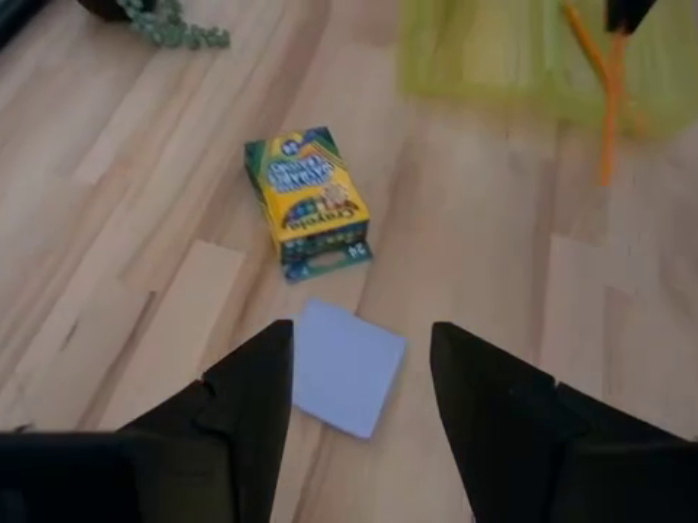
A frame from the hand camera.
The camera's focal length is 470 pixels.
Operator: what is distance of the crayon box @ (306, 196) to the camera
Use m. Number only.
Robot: 0.365
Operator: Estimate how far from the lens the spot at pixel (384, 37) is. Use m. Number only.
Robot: 0.501
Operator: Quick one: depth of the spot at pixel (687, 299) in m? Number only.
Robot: 0.395
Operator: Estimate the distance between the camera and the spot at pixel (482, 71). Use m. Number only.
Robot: 0.492
